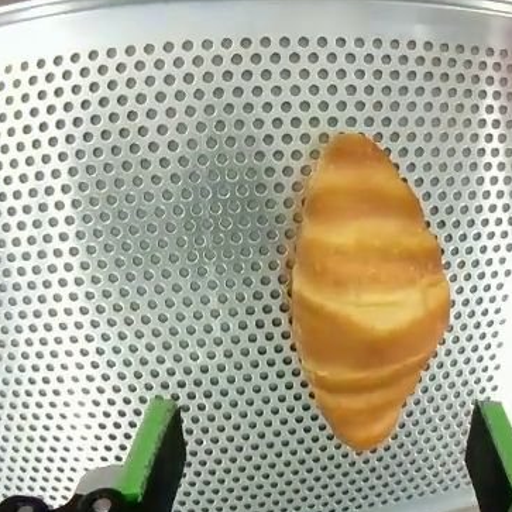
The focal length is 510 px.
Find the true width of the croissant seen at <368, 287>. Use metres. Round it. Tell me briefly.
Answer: The physical width of the croissant seen at <368, 287> comes out to 0.07 m.
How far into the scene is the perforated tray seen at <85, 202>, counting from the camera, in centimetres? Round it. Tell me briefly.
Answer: The camera is separated from the perforated tray seen at <85, 202> by 20 cm.
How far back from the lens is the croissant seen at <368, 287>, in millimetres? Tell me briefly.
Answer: The croissant seen at <368, 287> has a depth from the camera of 193 mm.
